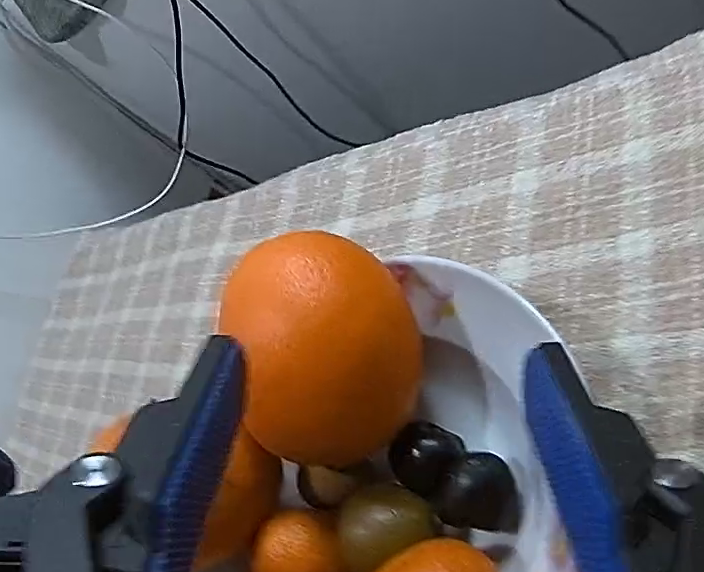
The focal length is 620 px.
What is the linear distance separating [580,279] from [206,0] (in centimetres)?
38.3

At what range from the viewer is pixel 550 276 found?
0.213 metres

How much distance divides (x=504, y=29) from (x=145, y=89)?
364 mm

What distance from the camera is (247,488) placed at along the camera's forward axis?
0.626 feet

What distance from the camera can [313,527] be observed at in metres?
0.192

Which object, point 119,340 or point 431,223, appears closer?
point 431,223

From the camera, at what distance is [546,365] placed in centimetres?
10.6

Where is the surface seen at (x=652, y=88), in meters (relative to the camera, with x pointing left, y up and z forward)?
(-0.118, 0.074, 0.211)

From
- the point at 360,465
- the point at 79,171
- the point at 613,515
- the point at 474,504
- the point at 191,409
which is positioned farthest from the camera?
the point at 79,171

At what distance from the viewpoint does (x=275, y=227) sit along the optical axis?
340 mm

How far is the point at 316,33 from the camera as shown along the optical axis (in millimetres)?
456

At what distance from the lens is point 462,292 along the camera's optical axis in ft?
0.644

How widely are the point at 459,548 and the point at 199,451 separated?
95 mm

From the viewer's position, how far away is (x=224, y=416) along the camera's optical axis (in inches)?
4.02

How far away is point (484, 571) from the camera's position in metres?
0.148

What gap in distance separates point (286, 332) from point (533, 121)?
0.476ft

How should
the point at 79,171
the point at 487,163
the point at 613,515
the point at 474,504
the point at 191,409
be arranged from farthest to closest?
1. the point at 79,171
2. the point at 487,163
3. the point at 474,504
4. the point at 191,409
5. the point at 613,515

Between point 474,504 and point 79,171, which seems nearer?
point 474,504

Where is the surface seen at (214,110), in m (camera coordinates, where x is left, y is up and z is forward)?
(0.138, 0.171, 0.583)

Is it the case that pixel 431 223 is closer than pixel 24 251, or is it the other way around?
pixel 431 223

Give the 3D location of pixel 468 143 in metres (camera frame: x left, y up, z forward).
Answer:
(-0.052, 0.063, 0.268)

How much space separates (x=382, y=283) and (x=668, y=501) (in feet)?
0.405

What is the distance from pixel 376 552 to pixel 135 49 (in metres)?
0.500
